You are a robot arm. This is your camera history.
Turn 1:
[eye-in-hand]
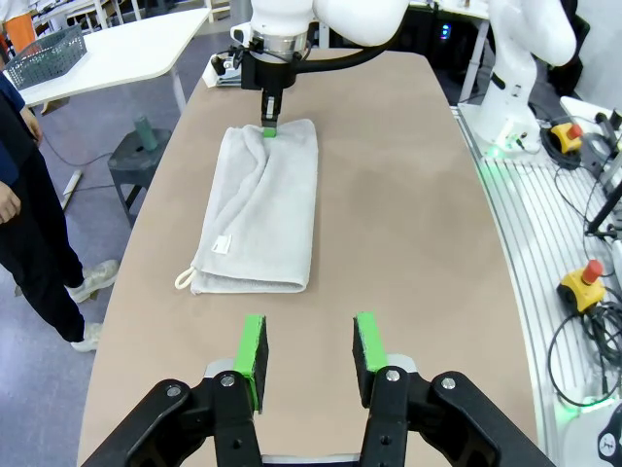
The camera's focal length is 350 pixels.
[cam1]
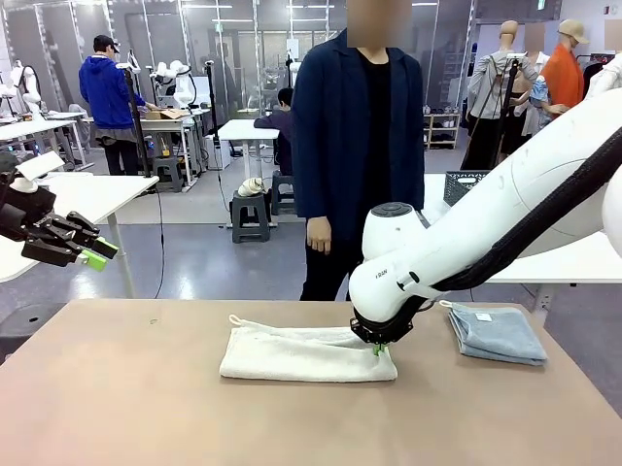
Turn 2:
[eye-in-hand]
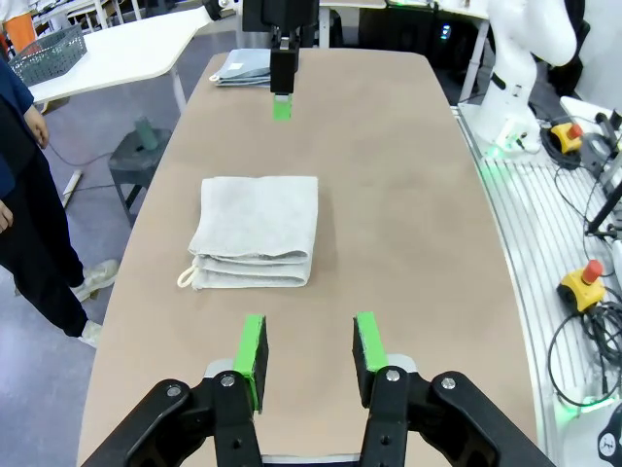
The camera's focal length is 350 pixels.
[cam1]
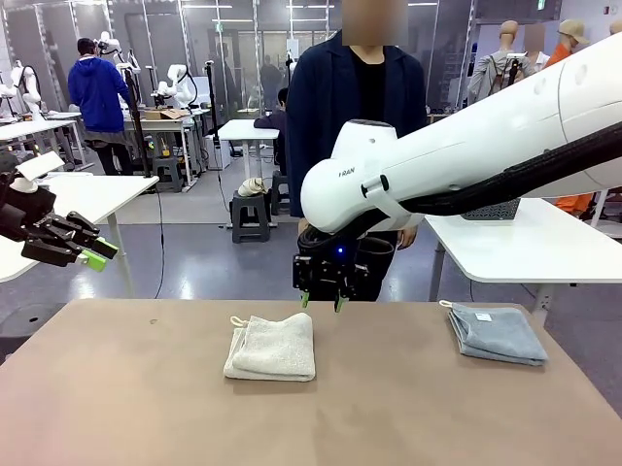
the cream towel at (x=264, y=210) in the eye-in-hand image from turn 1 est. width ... 17.5 centimetres
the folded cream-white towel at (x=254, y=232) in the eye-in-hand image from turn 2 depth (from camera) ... 52.1 centimetres
